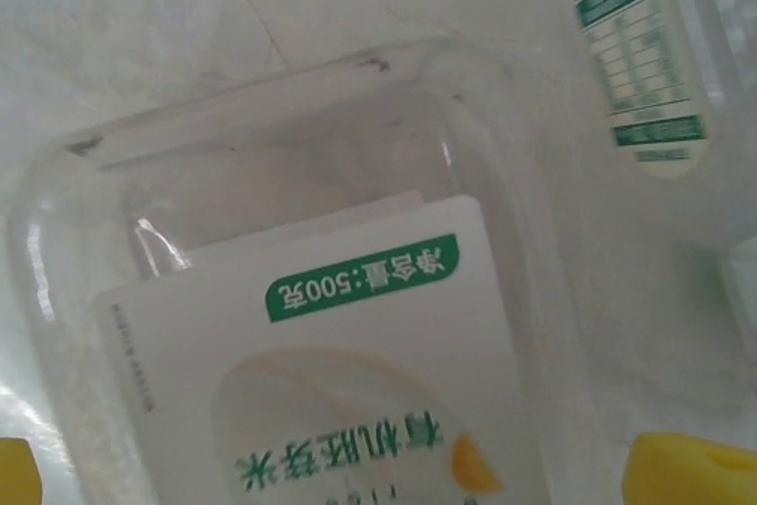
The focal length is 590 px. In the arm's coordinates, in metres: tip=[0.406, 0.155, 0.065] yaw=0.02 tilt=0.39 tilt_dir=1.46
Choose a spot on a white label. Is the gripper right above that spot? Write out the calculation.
White label: pixel (327, 379)
Going straight down, the gripper lands at: (329, 468)
Error right in the image: about 0.000 m
Error up in the image: about 0.015 m
Image right, in the arm's axes = (cos(yaw), sin(yaw)) = (cos(0.02), sin(0.02)) = (1.000, 0.020)
Image up, in the arm's axes = (-sin(yaw), cos(yaw)) = (-0.020, 1.000)
Move = error right * image right + error up * image up = 0.000 * (1.000, 0.020) + 0.015 * (-0.020, 1.000) = (0.000, 0.015) m
New position = tip + move = (0.406, 0.155) + (0.000, 0.015) = (0.406, 0.170) m
Distance to move = sqrt(0.000^2 + 0.015^2) = 0.015 m
Lined up (within 0.02 m)? 0.015 < 0.02, so yes
